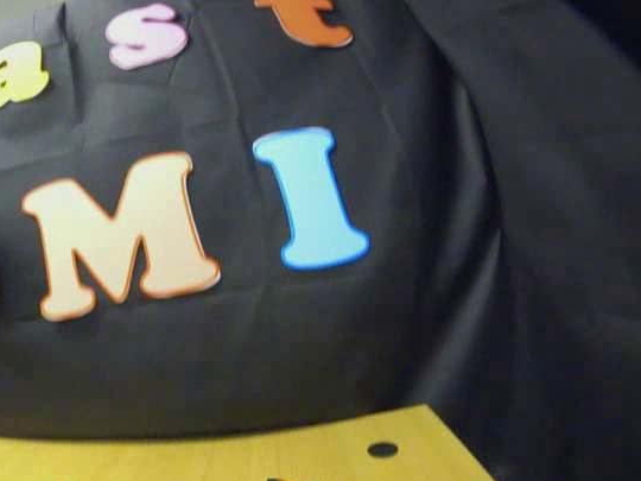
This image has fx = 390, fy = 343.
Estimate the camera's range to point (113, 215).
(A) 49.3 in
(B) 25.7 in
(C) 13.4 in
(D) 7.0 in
(B)
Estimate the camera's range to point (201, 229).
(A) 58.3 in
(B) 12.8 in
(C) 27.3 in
(C)
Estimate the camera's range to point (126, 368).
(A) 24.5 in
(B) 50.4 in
(A)
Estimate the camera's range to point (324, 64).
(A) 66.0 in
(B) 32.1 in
(B)
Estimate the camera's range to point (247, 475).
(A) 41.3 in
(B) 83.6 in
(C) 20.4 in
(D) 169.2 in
(C)
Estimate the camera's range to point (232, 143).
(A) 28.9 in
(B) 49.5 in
(A)
